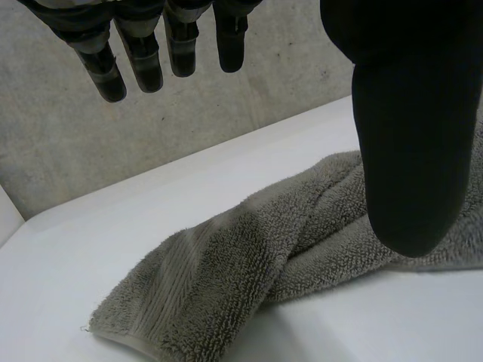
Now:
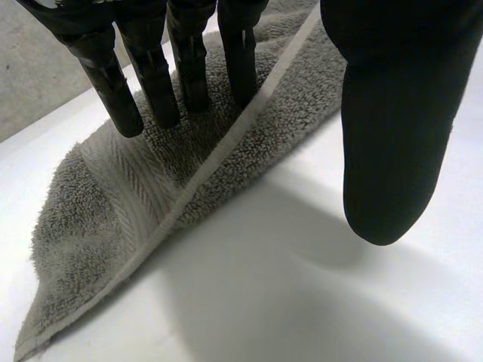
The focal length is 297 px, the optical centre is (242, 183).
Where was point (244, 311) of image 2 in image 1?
out of view
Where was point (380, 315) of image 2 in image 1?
out of view
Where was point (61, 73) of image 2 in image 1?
[198, 129]
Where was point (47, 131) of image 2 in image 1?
[176, 175]
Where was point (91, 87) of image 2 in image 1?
[218, 144]
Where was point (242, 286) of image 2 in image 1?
out of view
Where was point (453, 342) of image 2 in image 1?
out of view
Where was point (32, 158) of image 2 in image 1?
[161, 197]
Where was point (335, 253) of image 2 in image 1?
out of view
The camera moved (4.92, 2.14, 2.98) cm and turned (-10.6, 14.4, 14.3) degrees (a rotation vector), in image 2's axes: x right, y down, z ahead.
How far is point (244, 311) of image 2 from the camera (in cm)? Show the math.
Match in image 1: out of view, so can't triangulate
Depth ~ 25.2 cm
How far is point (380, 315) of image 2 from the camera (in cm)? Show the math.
Match in image 1: out of view, so can't triangulate
Depth ~ 23.3 cm
